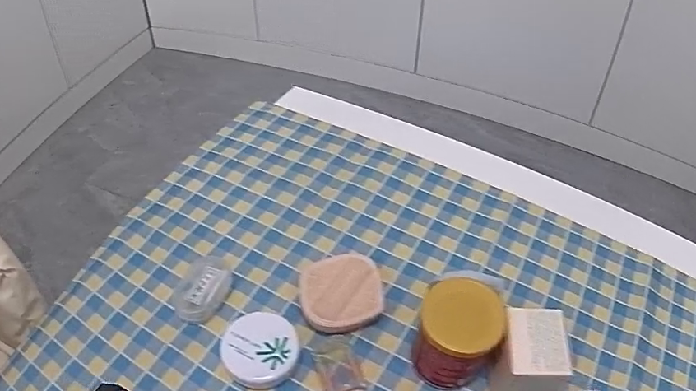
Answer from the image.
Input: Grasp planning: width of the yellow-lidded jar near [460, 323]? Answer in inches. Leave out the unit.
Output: 2.1
